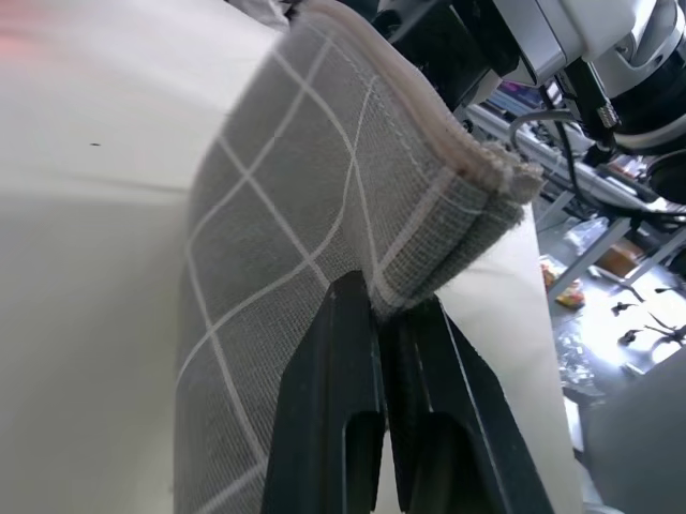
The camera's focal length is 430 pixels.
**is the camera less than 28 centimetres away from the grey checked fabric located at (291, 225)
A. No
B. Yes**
B

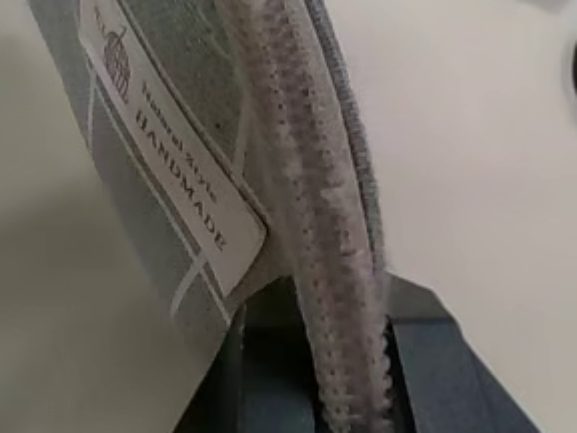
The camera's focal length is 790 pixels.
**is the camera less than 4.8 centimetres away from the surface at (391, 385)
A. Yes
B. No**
B

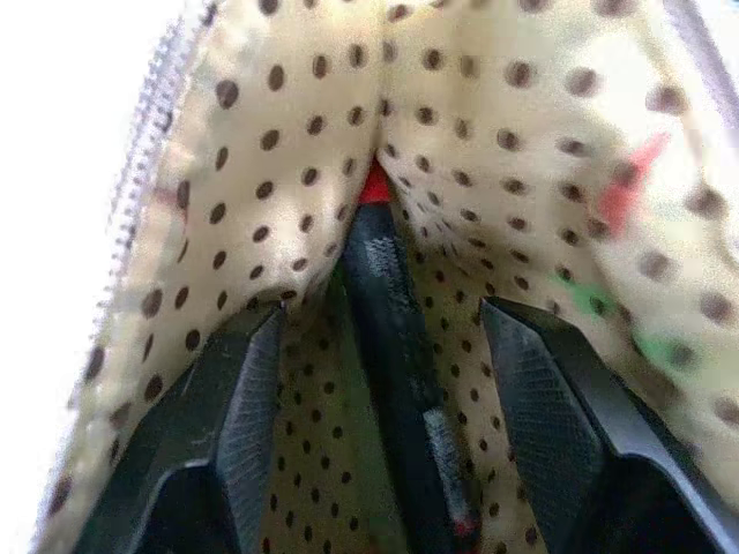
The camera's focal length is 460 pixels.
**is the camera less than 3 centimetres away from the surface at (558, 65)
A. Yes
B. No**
B

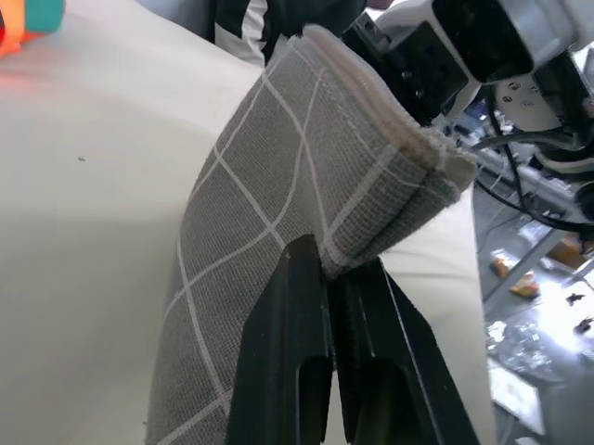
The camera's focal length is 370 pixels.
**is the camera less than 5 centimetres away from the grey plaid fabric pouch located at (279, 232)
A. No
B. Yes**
A

